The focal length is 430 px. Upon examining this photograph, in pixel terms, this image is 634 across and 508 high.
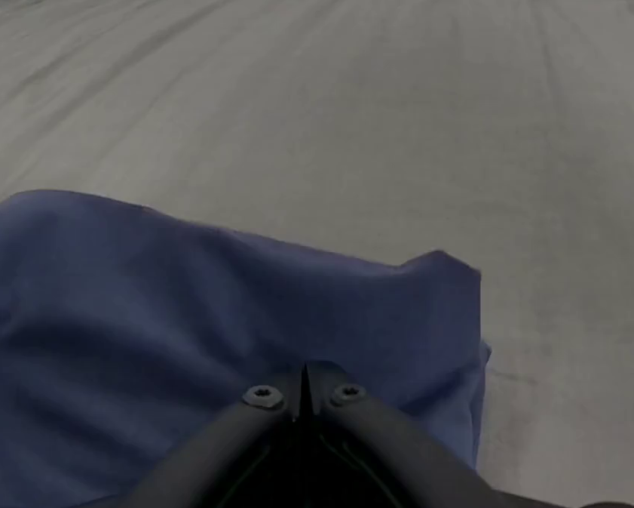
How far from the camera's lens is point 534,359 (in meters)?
0.149

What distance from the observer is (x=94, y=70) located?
0.352m

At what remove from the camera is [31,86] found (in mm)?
345

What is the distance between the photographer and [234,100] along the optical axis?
291mm

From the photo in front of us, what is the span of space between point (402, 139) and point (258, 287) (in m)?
0.149

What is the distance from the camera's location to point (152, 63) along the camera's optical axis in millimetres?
349

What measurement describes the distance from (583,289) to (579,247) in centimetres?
2.5

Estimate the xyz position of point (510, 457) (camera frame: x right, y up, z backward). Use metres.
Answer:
(0.064, -0.071, -0.127)

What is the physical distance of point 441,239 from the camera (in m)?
0.192

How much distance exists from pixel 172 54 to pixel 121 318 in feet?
1.037

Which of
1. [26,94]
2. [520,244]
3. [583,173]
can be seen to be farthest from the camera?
[26,94]

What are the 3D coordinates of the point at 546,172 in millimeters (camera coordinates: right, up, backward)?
(131, 42, -218)

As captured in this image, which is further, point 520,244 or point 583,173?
point 583,173

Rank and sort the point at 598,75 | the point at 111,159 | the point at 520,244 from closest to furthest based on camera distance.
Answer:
the point at 520,244 < the point at 111,159 < the point at 598,75

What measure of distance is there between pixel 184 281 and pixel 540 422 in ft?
0.441

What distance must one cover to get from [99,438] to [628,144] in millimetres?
323

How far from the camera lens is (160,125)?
0.272m

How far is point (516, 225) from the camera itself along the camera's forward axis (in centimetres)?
19.4

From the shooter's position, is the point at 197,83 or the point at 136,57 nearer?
the point at 197,83

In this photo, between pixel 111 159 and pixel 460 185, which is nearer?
pixel 460 185

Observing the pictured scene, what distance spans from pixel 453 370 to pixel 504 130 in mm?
180

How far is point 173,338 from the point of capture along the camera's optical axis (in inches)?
5.41

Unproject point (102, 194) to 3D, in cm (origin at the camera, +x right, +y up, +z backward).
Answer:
(-12.3, 3.1, -22.5)
